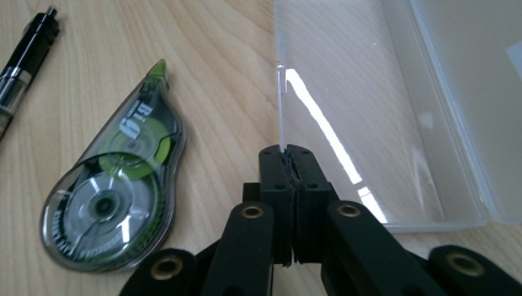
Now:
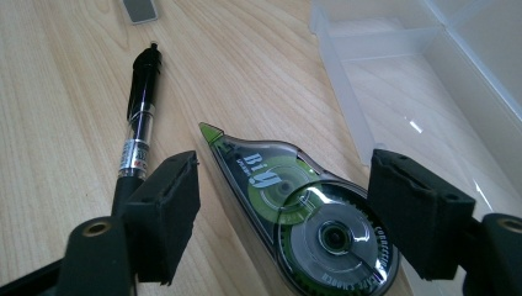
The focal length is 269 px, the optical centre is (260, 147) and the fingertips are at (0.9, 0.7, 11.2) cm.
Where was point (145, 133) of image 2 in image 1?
[11, 99]
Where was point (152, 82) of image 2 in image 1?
[33, 47]
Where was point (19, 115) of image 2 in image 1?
out of view
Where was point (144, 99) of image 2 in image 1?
[19, 64]
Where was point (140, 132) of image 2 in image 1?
[4, 98]
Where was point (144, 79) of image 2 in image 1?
[26, 44]
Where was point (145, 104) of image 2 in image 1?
[19, 69]
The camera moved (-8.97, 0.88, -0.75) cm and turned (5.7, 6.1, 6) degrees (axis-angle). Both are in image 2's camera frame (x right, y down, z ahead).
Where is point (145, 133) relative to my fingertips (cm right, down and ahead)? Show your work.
Same point in image 1: (11, 99)
Lens distortion: small
Without the rotation = (11, 99) rotated by (-5.7, -6.1, -6) degrees = (-48, 153)
Shift in x = -48 - 145 = -193 px
Pixels from centre = -48 - 260 = -308 px
Depth = (focal length * move right - pixels from centre * move ahead) / shift = (269 * (-8.97) - (-308) * (-0.75)) / (-193) = (-2412.93 - 231) / (-193) = -2643.93 / (-193) = 13.7 cm
Right of the camera = (x - centre x) * depth / focal length = (145 - 260) * 13.7 / 269 = -5.9 cm
Down from the camera = (y - centre y) * depth / focal length = (133 - 147) * 13.7 / 269 = -0.7 cm
From the fingertips = (right, down, depth) - fingertips = (-5.9, -0.7, 13.7) - (0.9, 0.7, 11.2) = (-6.8, -1.4, 2.5) cm
Between the fingers? no
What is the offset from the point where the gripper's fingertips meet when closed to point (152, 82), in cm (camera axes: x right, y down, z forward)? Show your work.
Same point in image 1: (33, 47)
Lens distortion: small
Without the rotation = (33, 47) rotated by (-5.7, -6.1, -6) degrees = (-22, 95)
Shift in x = -22 - 152 = -174 px
Pixels from centre = -22 - 260 = -282 px
Depth = (focal length * move right - pixels from centre * move ahead) / shift = (269 * (-8.97) - (-282) * (-0.75)) / (-174) = (-2412.93 - 211.5) / (-174) = -2624.43 / (-174) = 15.1 cm
Right of the camera = (x - centre x) * depth / focal length = (152 - 260) * 15.1 / 269 = -6.1 cm
Down from the camera = (y - centre y) * depth / focal length = (82 - 147) * 15.1 / 269 = -3.6 cm
From the fingertips = (right, down, depth) - fingertips = (-6.1, -3.6, 15.1) - (0.9, 0.7, 11.2) = (-7.0, -4.3, 3.9) cm
Between the fingers? no
